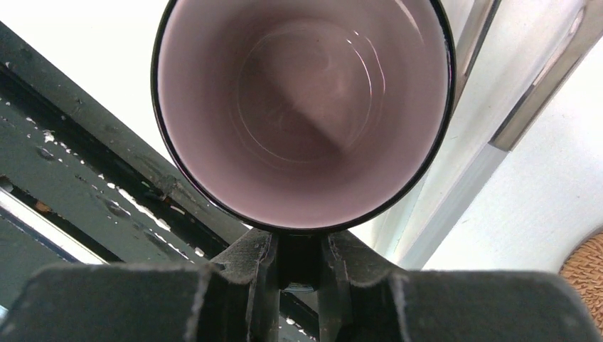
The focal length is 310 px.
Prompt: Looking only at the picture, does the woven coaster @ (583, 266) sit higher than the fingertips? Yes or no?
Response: no

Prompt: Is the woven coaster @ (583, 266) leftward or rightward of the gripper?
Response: right

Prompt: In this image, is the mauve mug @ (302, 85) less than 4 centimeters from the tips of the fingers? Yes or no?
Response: no

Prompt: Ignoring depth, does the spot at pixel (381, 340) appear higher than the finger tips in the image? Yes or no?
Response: no

